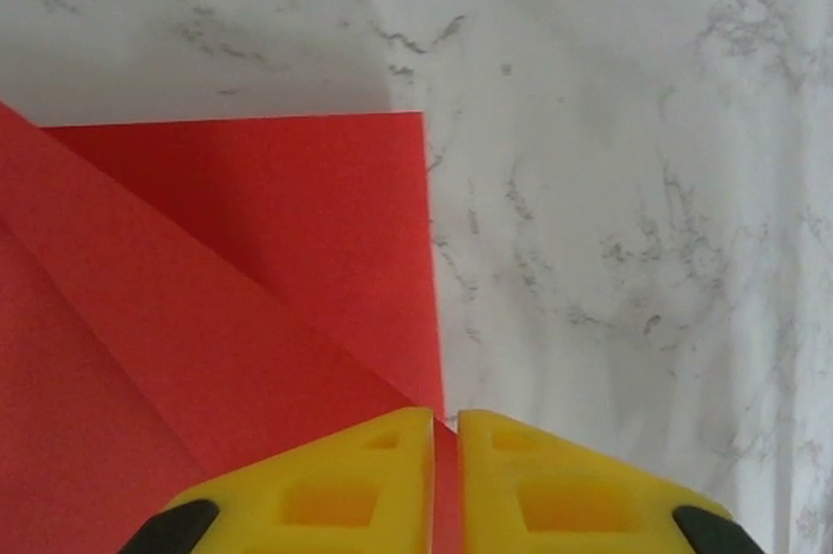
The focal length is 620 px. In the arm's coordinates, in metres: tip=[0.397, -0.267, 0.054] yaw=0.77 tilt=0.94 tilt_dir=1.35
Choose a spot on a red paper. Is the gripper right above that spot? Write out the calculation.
Red paper: at (222, 268)
Going straight down, the gripper lands at: (324, 400)
Gap right in the image ≈ -0.019 m
Gap up in the image ≈ 0.025 m
Image right, in the arm's axes = (cos(yaw), sin(yaw)) = (cos(0.77), sin(0.77)) = (0.718, 0.696)
Image up, in the arm's axes = (-sin(yaw), cos(yaw)) = (-0.696, 0.718)
Move = gap right · image right + gap up · image up = -0.019 · (0.718, 0.696) + 0.025 · (-0.696, 0.718) = (-0.031, 0.005) m
New position = tip + move = (0.397, -0.267) + (-0.031, 0.005) = (0.366, -0.262) m
Distance to move = √((-0.031)² + 0.005²) = 0.031 m
Lined up (within 0.02 m)? 0.031 ≥ 0.02, so no
